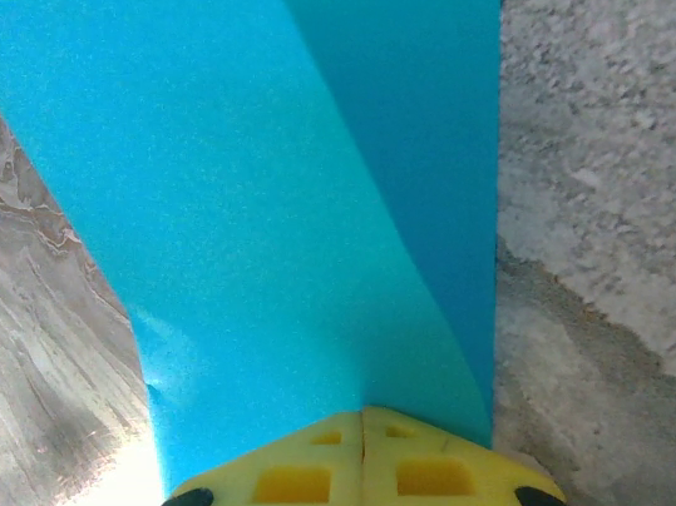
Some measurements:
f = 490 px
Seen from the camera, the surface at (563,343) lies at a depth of 7cm.
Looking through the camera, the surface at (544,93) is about 6cm away.
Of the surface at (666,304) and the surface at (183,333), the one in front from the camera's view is the surface at (666,304).
